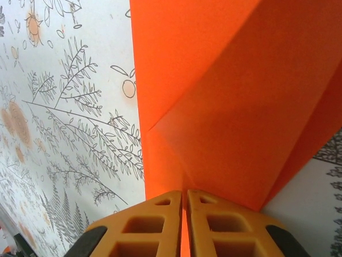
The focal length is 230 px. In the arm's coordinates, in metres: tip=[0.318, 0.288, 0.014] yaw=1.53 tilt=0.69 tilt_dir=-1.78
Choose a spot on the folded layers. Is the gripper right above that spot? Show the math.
Folded layers: pixel (242, 95)
Going straight down, the gripper lands at: (189, 198)
Error right in the image ≈ 0.020 m
Error up in the image ≈ 0.047 m
Image right, in the arm's axes = (cos(yaw), sin(yaw)) = (cos(1.53), sin(1.53)) = (0.041, 0.999)
Image up, in the arm's axes = (-sin(yaw), cos(yaw)) = (-0.999, 0.041)
Move = error right · image right + error up · image up = 0.020 · (0.041, 0.999) + 0.047 · (-0.999, 0.041) = (-0.046, 0.022) m
Target = tip + move = (0.318, 0.288) + (-0.046, 0.022) = (0.272, 0.310) m
Length of the move = √((-0.046)² + 0.022²) = 0.051 m
Lined up (within 0.02 m)? 0.051 ≥ 0.02, so no
